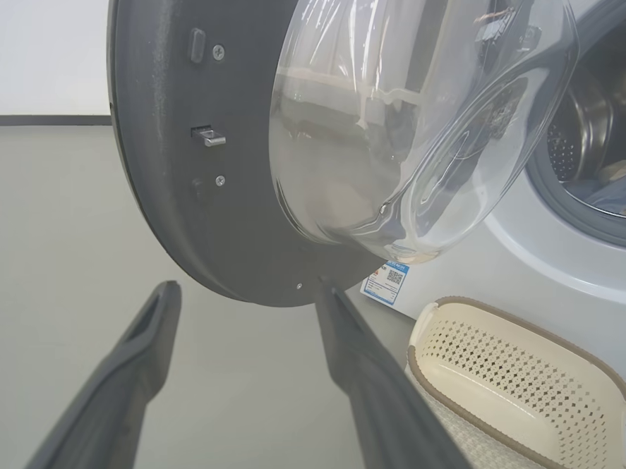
<question>Does the gap between the lens and the spot at pixel (622,68) exceed 25 centimeters? Yes or no?</question>
<answer>yes</answer>
<question>Does the gap between the lens and the spot at pixel (613,357) exceed 30 centimeters? Yes or no?</question>
<answer>yes</answer>
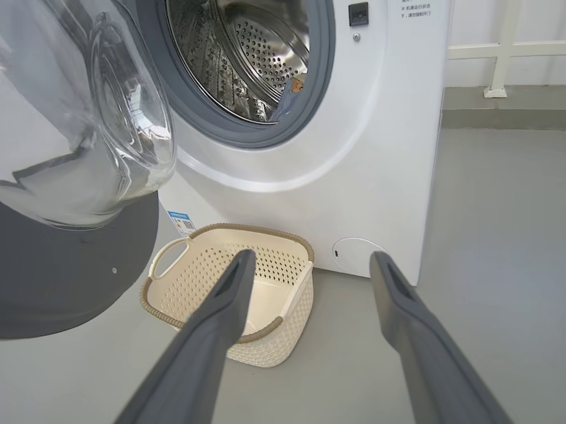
<question>Does the gap between the lens and the white rail at (507,49) exceed 39 centimeters? Yes or no?</question>
<answer>yes</answer>
<question>Does the gap between the lens and the basket at (273,347) exceed 20 centimeters? Yes or no?</question>
<answer>yes</answer>
